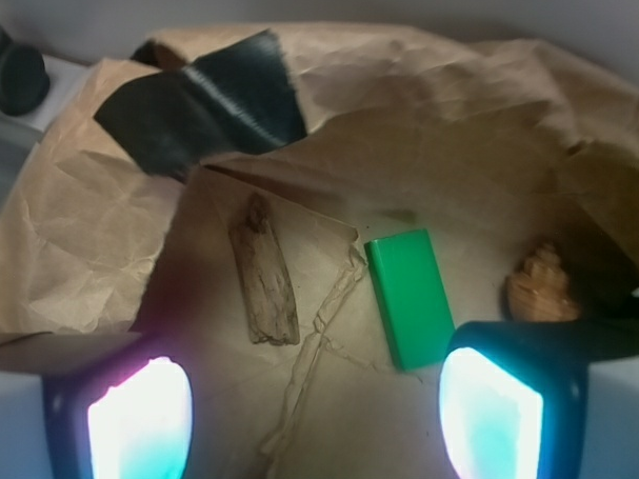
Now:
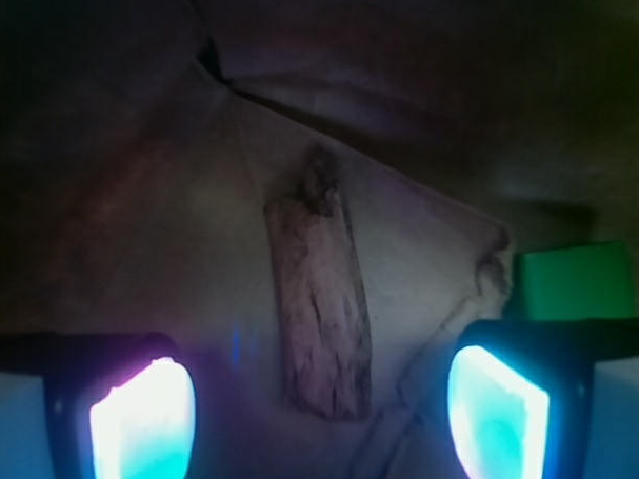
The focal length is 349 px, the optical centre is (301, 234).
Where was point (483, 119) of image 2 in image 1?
[342, 171]
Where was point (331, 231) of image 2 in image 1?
[265, 241]
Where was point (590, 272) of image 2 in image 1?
[407, 246]
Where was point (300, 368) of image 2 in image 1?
[257, 313]
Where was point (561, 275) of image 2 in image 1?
[391, 250]
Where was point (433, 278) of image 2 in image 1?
[327, 260]
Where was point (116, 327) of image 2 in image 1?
[147, 313]
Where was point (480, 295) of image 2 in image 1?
[353, 267]
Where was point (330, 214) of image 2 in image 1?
[264, 232]
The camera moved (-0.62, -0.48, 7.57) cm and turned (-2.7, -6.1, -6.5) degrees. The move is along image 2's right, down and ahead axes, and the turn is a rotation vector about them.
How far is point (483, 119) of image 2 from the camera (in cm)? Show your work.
Same point in image 1: (342, 171)
Lens distortion: small
With the camera's turn undone = (342, 171) rotated by (2.7, 6.1, 6.5) degrees = (389, 160)
Parallax in x = 389 - 483 = -94 px
Pixels from centre = 389 - 301 = 88 px
Depth = (focal length * move right - pixels from centre * move ahead) / parallax = (349 * (-0.62) - 88 * 7.57) / (-94) = (-216.38 - 666.16) / (-94) = -882.54 / (-94) = 9.4 cm
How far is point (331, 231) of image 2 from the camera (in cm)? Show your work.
Same point in image 1: (265, 241)
Lens distortion: small
With the camera's turn undone = (265, 241) rotated by (2.7, 6.1, 6.5) degrees = (303, 223)
Parallax in x = 303 - 331 = -28 px
Pixels from centre = 303 - 301 = 2 px
Depth = (focal length * move right - pixels from centre * move ahead) / parallax = (349 * (-0.62) - 2 * 7.57) / (-28) = (-216.38 - 15.14) / (-28) = -231.52 / (-28) = 8.3 cm
